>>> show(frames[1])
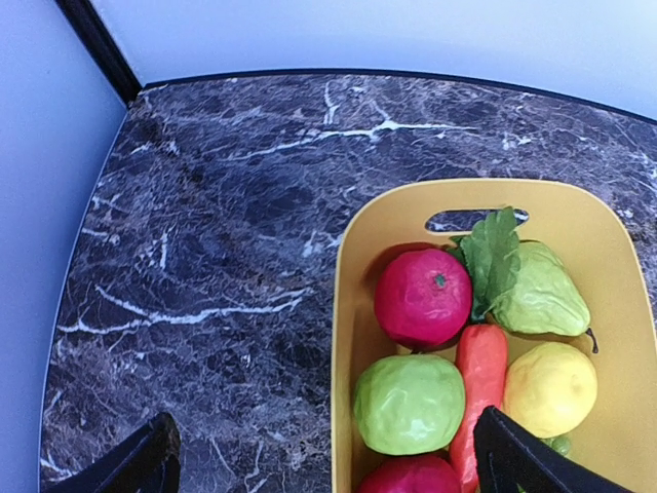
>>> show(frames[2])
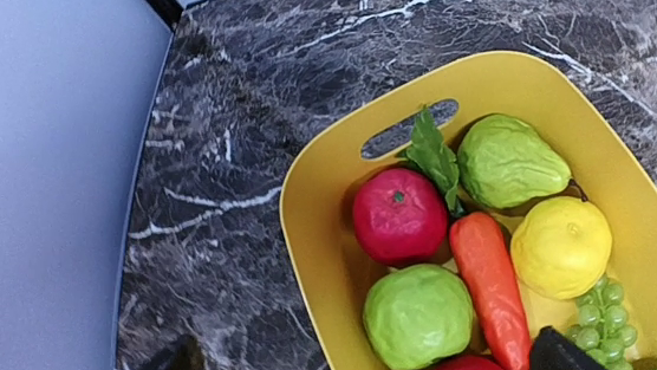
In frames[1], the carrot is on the right.
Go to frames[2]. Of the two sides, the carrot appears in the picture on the right.
